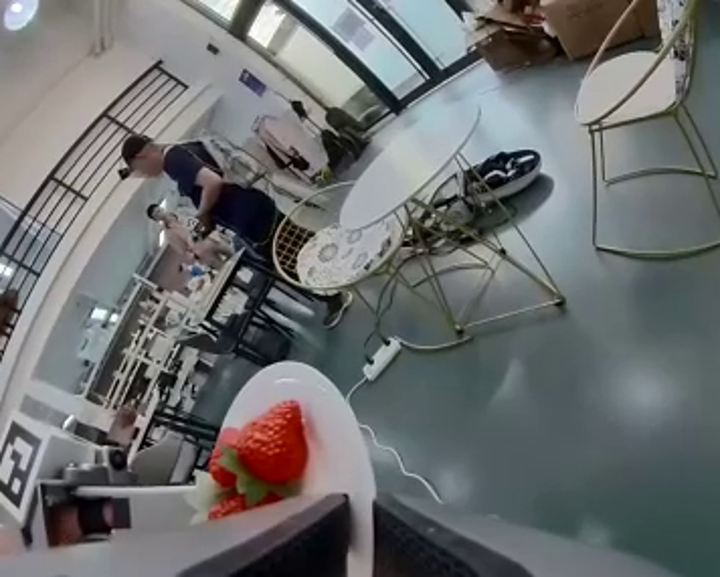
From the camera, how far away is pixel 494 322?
108.3 cm

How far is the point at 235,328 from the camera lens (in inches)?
85.59

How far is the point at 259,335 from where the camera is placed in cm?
256.9

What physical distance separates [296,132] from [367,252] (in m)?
4.374

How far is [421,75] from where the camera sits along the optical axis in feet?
11.896

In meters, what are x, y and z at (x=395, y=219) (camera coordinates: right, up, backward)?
(0.121, 0.240, -1.068)

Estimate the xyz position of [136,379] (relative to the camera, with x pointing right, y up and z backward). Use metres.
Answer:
(-3.406, -1.236, -3.892)

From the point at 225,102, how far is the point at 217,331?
4575mm

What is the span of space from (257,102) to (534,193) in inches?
187.77

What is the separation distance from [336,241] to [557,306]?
84.5cm

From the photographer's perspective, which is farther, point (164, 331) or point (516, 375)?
point (164, 331)

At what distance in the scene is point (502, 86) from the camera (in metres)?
2.367

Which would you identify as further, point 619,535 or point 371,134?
point 371,134

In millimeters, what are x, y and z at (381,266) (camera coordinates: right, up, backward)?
(68, 73, -998)

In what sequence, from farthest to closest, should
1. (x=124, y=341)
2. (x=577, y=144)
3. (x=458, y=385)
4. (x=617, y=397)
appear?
1. (x=124, y=341)
2. (x=577, y=144)
3. (x=458, y=385)
4. (x=617, y=397)

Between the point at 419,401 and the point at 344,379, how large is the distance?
55.6 cm

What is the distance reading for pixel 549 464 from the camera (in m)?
0.648

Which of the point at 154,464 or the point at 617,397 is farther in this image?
the point at 154,464

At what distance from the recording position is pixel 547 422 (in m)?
0.726

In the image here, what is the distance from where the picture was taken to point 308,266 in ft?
3.851

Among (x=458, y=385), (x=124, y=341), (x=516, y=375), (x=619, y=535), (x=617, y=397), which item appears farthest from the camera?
(x=124, y=341)

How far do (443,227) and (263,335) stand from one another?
5.711 feet

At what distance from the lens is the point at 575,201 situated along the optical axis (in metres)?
1.123
